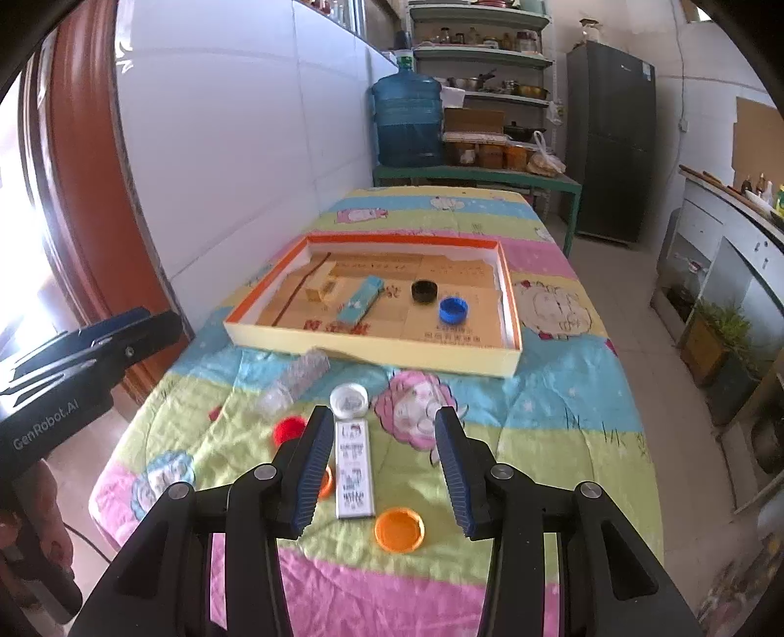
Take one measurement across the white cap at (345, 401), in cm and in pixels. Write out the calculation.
True size: about 3.2 cm
Endpoints: (330, 404), (368, 398)
Size in pixels = sqrt((368 - 330)^2 + (404 - 398)^2) = 38 px
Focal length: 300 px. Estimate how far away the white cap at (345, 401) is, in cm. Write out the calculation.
Depth = focal length * true size / size in pixels = 300 * 3.2 / 38 = 25.3 cm
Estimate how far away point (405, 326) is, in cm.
31.7
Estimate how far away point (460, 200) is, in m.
0.684
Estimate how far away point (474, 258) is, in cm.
41.7
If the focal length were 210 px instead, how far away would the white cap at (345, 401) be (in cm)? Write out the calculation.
Depth = focal length * true size / size in pixels = 210 * 3.2 / 38 = 17.7 cm
